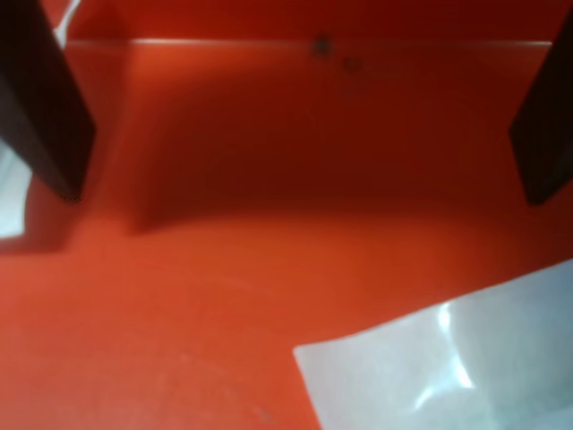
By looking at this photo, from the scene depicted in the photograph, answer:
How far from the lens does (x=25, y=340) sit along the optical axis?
0.10 metres

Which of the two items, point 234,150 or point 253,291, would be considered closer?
point 253,291

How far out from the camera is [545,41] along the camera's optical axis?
0.14 m

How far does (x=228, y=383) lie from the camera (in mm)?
95

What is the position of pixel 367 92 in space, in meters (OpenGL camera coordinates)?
(0.020, 0.029, -0.136)

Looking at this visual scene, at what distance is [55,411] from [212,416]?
0.089ft

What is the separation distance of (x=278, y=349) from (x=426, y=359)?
0.084 feet

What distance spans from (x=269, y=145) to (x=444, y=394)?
66 mm

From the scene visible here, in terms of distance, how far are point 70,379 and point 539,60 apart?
13.0 centimetres

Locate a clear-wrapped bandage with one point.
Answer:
(448,358)

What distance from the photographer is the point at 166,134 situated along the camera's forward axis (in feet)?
0.43

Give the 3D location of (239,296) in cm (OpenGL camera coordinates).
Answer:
(-0.9, -1.7, -10.5)

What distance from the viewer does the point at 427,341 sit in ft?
0.31

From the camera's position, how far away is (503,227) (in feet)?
0.36

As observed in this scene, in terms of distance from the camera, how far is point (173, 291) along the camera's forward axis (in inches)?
4.18

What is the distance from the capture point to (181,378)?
0.10 meters

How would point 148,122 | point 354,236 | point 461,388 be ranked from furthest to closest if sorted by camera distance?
1. point 148,122
2. point 354,236
3. point 461,388

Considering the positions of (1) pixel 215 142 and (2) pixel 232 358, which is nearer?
(2) pixel 232 358
